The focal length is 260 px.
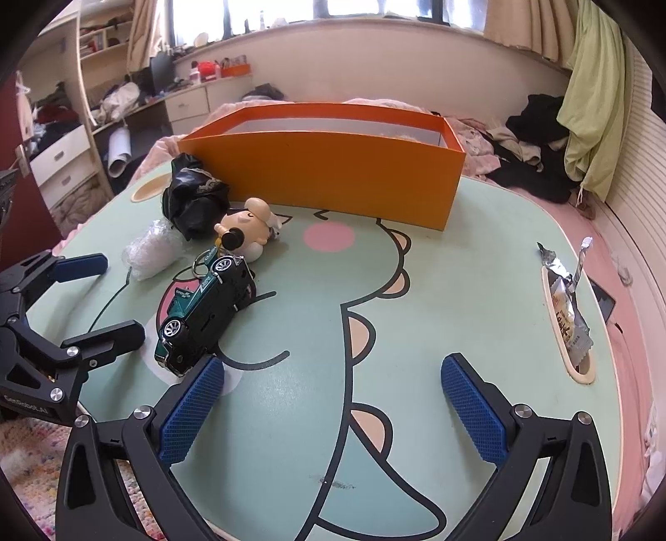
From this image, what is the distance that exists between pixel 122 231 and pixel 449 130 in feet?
1.108

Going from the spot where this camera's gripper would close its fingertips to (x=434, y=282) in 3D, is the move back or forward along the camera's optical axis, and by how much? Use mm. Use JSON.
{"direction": "forward", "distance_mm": 22}

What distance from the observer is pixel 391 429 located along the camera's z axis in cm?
9.5

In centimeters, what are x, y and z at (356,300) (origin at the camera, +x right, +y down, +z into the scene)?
(1.3, 0.9, 14.2)

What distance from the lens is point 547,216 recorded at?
8.57 inches

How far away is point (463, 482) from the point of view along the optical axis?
74 mm

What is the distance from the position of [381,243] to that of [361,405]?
11.0 centimetres

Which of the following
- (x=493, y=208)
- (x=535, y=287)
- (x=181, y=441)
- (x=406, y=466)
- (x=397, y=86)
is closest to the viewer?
(x=181, y=441)

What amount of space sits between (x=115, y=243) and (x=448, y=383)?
0.957 feet

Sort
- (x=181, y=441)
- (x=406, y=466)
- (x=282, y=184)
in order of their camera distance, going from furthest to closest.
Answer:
(x=282, y=184) → (x=406, y=466) → (x=181, y=441)

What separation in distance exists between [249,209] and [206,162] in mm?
93

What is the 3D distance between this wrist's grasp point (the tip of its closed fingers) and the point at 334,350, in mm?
9

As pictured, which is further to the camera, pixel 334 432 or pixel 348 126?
pixel 348 126

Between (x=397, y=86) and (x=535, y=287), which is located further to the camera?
(x=397, y=86)

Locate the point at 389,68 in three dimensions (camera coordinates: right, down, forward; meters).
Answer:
(0.291, -1.102, 0.943)

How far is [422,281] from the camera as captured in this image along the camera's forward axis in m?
0.151

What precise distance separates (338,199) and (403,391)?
14.4 cm

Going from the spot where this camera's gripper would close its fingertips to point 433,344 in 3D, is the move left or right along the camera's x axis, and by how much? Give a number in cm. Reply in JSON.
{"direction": "right", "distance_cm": 5.1}

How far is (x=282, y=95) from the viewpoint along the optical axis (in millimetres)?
1211

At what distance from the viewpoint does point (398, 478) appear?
0.080 meters

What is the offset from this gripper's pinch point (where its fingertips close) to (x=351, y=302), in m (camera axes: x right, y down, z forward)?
(0.009, -0.026, 0.011)

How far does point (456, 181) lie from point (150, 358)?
8.67 inches

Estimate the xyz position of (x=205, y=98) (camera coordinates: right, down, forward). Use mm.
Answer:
(-671, -980, 975)

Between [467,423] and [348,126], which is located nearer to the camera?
[467,423]

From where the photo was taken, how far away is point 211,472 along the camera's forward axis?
3.10 inches

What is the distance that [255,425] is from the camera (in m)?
0.096

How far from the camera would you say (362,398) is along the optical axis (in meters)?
0.105
